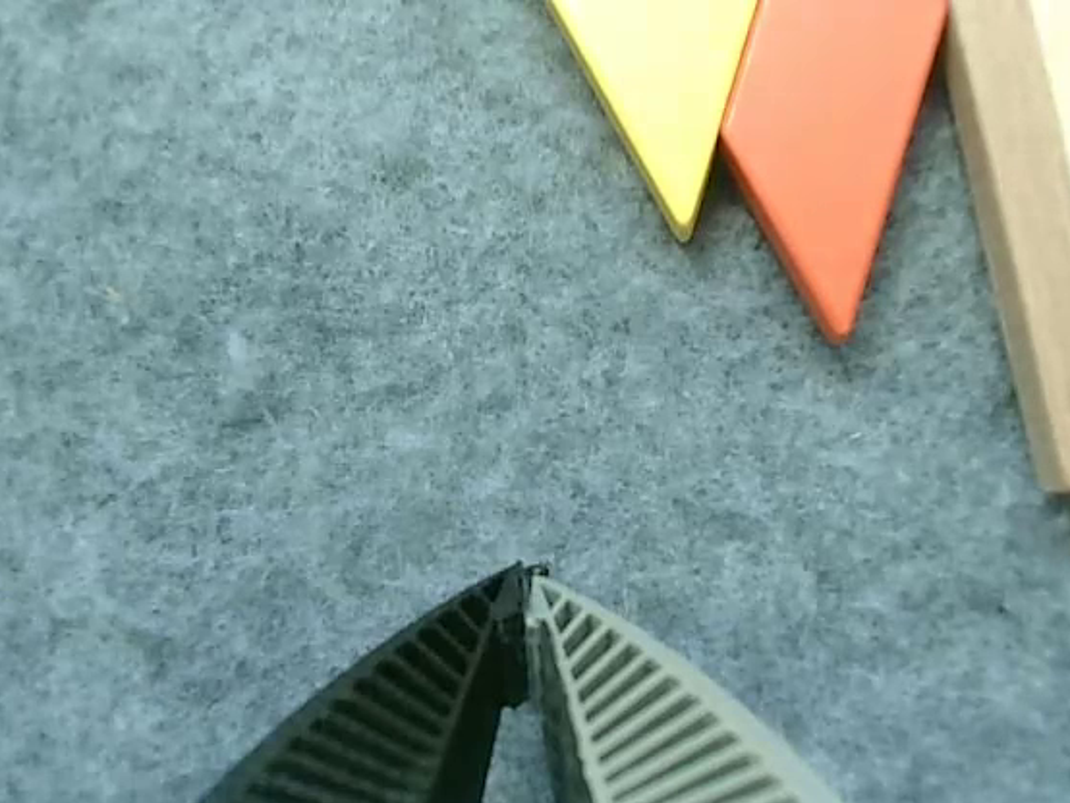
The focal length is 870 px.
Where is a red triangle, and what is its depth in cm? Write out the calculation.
Pixel: (831, 78)
Edges: (724, 121), (898, 173)
Span in the image = sqrt((898 - 724)^2 + (173 - 121)^2) = 182 px
Actual span ≈ 2.5 cm
Distance = focal length * actual span / span in the image = 870 * 2.5 / 182 = 12.0 cm
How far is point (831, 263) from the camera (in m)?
0.12
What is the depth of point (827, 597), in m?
0.13
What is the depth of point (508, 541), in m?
0.14
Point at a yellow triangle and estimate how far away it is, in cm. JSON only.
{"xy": [659, 58], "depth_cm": 12.6}
